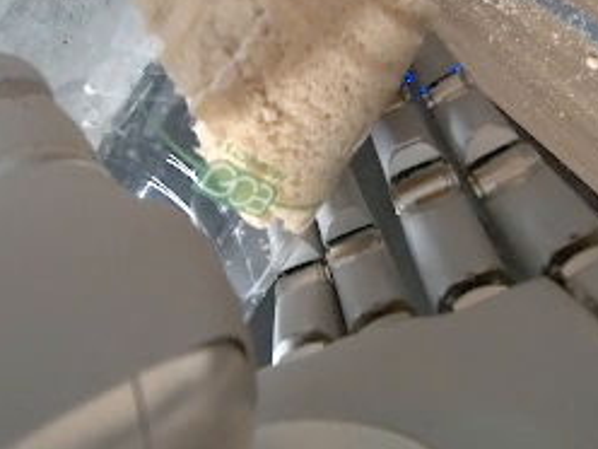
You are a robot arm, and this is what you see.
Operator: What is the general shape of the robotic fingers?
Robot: Long, jointed and rounded segments
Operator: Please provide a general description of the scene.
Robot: A grey robotic hand with jointed fingers is seen from close range. Near it is clear plastic with green printing, along with a crumbly, light tan material. A brown surface scattered with pale crumbs is visible in the upper right corner.
Operator: Is the distance from the camera to pixel (565,18) greater than the distance to pixel (285,117)? Write 1 for yes and 0 for no.
Robot: 1
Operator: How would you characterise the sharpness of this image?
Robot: The image is somewhat soft, with fine details lacking crispness.
Operator: Is pixel (25,32) more in the foreground than pixel (305,102)? Write 1 for yes and 0 for no.
Robot: 0
